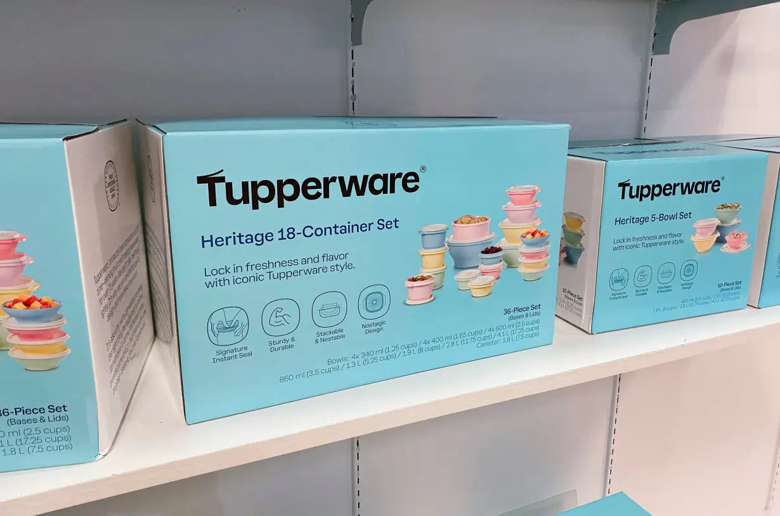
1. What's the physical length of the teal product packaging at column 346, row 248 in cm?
approx. 37.5 centimeters
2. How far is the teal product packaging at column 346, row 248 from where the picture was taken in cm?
approx. 68.7 centimeters
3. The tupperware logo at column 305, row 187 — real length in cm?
approx. 19.0 centimeters
